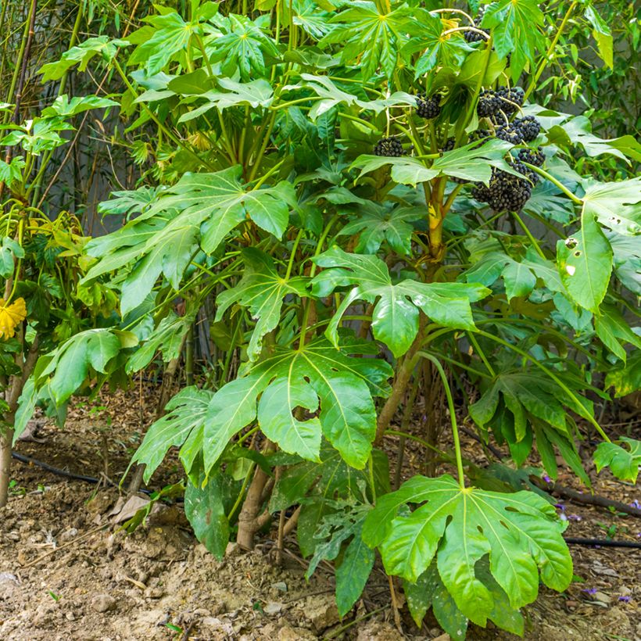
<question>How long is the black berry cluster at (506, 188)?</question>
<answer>0.3 feet.</answer>
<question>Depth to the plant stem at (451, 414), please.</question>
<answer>5.4 feet.</answer>
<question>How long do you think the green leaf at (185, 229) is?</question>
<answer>1.1 feet.</answer>
